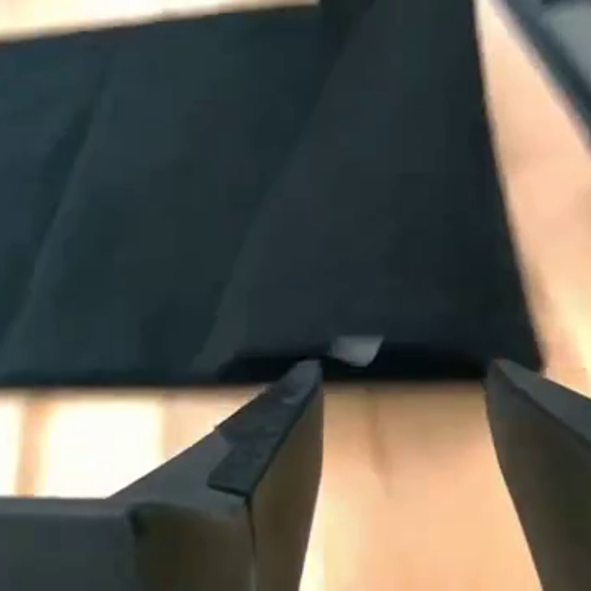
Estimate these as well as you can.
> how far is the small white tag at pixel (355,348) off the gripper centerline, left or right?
10 millimeters left.
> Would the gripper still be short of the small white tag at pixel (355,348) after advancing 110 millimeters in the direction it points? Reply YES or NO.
NO.
